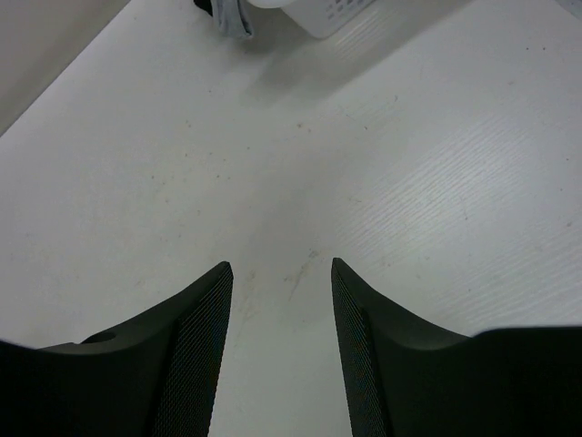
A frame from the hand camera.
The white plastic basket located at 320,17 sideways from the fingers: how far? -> Right: 3.3 centimeters.
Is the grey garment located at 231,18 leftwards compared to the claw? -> Yes.
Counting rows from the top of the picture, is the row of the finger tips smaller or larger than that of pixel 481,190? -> Larger.
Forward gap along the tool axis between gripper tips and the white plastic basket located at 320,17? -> 27.6 centimeters.
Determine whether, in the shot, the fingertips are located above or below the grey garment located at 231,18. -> Below.
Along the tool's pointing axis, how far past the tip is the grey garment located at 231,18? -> 24.3 centimeters.
